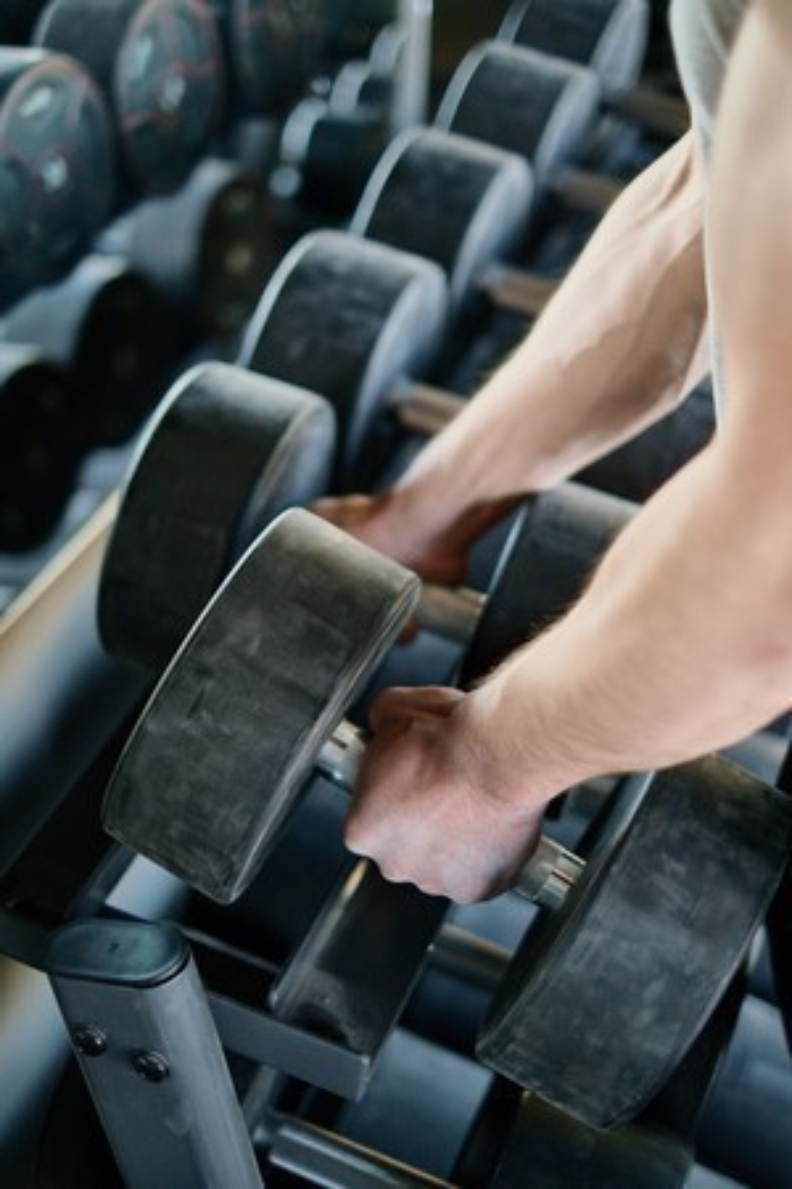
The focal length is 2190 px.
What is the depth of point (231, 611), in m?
0.95
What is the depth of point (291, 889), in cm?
117.9
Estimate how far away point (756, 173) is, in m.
0.72
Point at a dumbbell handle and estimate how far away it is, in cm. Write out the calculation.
Position in the image: (534, 873)
Edges: (323, 746), (574, 886)
Span in pixels = sqrt((574 - 323)^2 + (886 - 746)^2) = 287 px
Physical span ≈ 13.0 cm
Distance from the camera = focal length * physical span / span in pixels = 2190 * 13.0 / 287 = 99.2 cm
